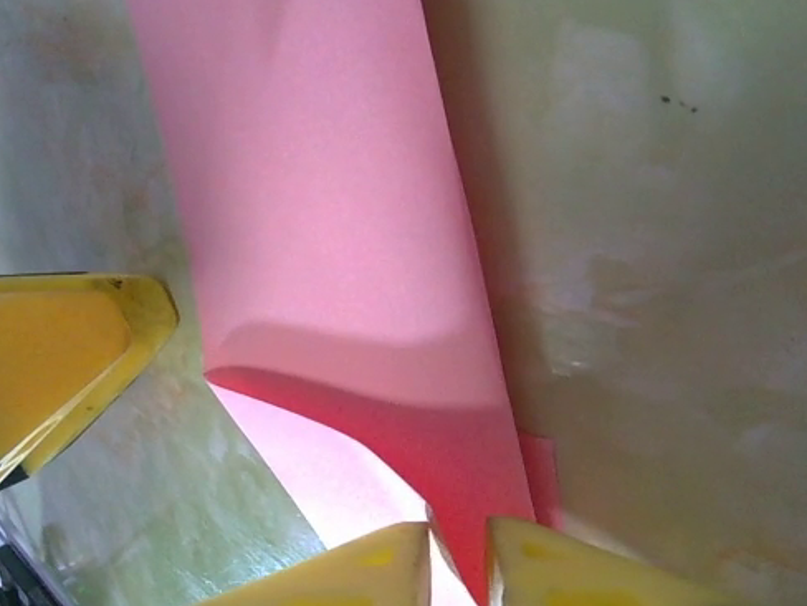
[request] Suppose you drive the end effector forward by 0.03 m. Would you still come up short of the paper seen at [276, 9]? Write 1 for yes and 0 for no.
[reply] 1
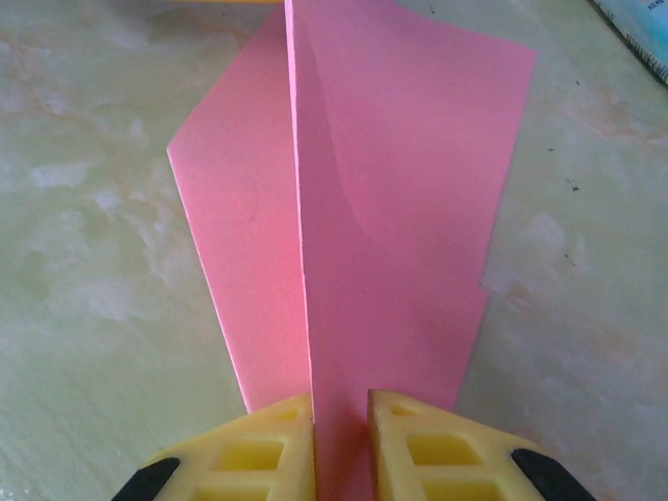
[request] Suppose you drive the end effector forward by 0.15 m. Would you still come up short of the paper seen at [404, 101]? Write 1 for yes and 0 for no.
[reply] 0
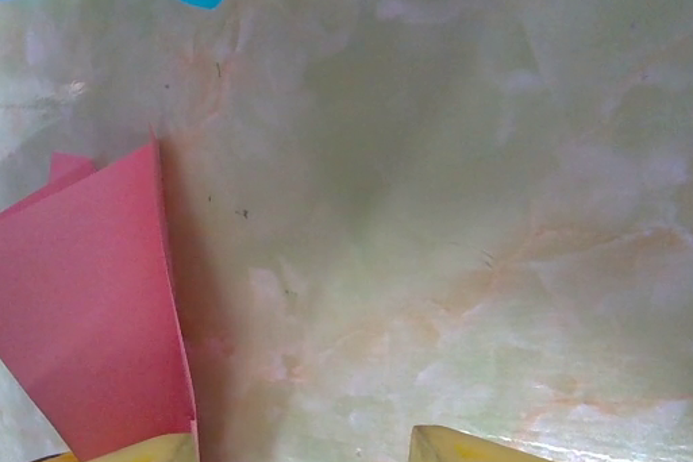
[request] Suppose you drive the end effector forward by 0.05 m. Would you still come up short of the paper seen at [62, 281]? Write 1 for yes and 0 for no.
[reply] 1
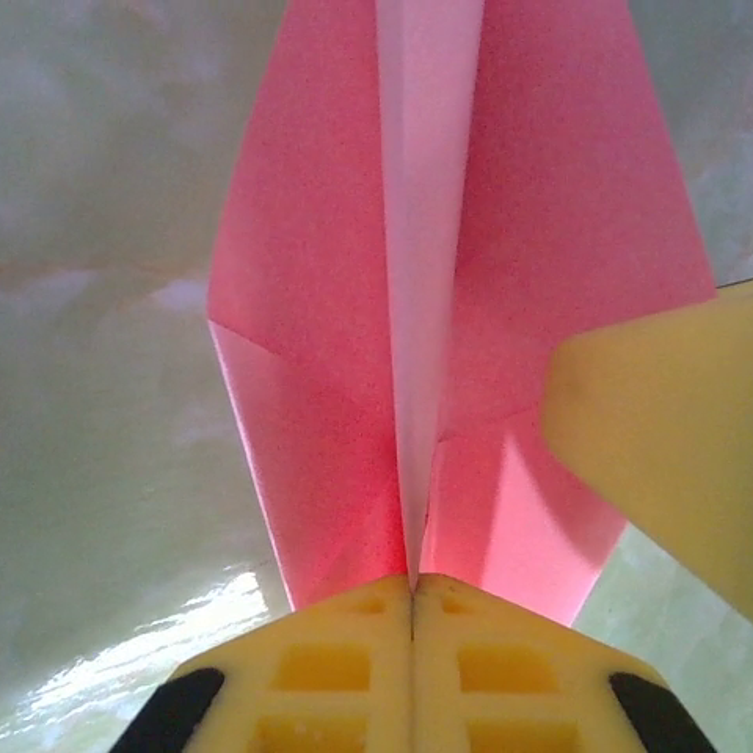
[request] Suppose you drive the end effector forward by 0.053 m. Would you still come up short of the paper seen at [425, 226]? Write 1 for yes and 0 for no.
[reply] 0
